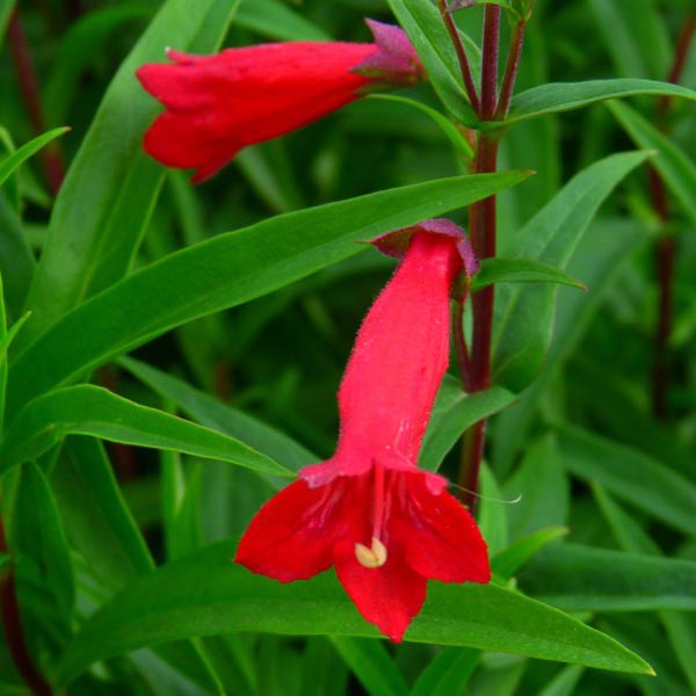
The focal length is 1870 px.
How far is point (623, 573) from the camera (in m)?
0.207
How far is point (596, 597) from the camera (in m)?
0.207
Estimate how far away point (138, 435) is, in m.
0.173
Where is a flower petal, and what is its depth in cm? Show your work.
Pixel: (295, 533)
Edges: (249, 570), (345, 490)
Apparent span = √((345 − 249)² + (570 − 490)²) = 125 px
Physical span ≈ 1.1 cm
Distance from the camera = focal length × physical span / apparent span = 1870 × 1.1 / 125 = 16.5 cm
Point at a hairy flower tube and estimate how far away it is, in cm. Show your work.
Pixel: (382, 457)
Edges: (357, 607), (434, 220)
Apparent span = √((434 − 357)² + (607 − 220)²) = 395 px
Physical span ≈ 3.6 cm
Distance from the camera = focal length × physical span / apparent span = 1870 × 3.6 / 395 = 17.0 cm
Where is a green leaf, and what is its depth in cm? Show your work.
Pixel: (318, 614)
Edges: (100, 609), (647, 669)
Apparent span = √((647 − 100)² + (669 − 609)²) = 550 px
Physical span ≈ 5.4 cm
Distance from the camera = focal length × physical span / apparent span = 1870 × 5.4 / 550 = 18.4 cm
